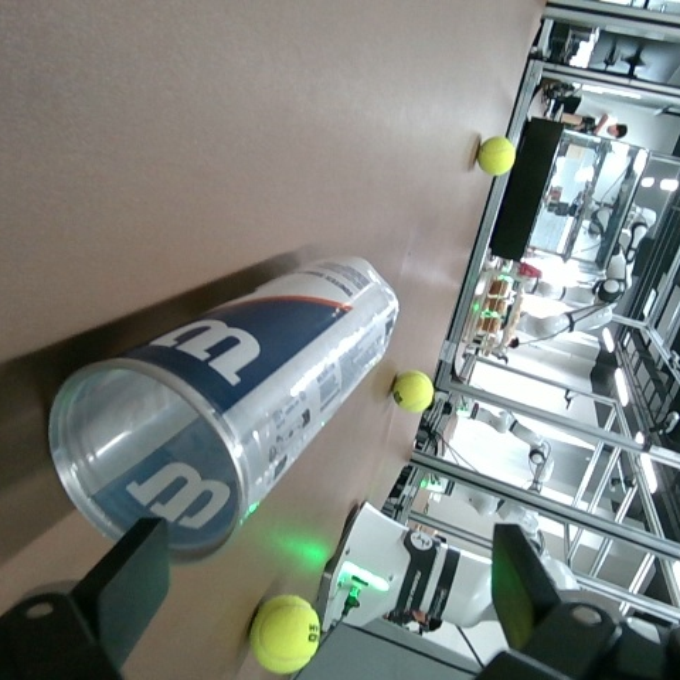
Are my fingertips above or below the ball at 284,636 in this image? Above
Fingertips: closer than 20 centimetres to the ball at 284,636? No
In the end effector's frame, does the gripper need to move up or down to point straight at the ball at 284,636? Down
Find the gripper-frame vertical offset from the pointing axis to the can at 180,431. 2.6 centimetres up
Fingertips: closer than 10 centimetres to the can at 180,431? Yes
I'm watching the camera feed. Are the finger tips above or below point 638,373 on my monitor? Below
